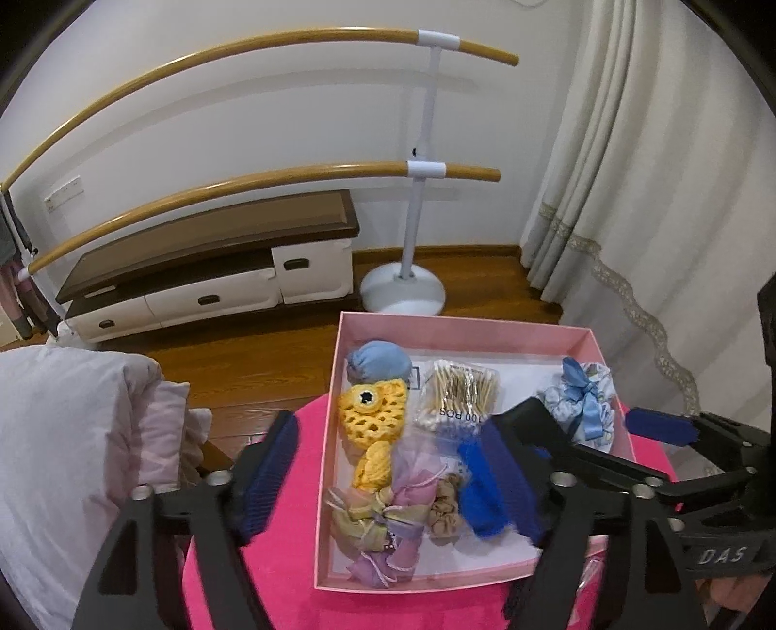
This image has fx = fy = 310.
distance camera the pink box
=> 11.9 inches
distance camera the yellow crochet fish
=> 9.7 inches
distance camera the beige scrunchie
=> 8.4 inches
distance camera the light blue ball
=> 10.7 inches
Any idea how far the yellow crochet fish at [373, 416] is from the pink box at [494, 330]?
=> 6.0 inches
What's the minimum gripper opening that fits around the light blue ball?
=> 1.5 inches
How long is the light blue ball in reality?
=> 2.4 inches
